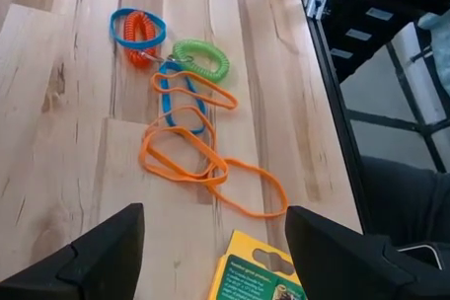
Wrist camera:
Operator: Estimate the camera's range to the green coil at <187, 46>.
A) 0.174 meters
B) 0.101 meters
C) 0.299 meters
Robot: C
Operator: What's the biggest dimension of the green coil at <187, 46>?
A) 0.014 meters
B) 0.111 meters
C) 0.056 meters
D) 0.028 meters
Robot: C
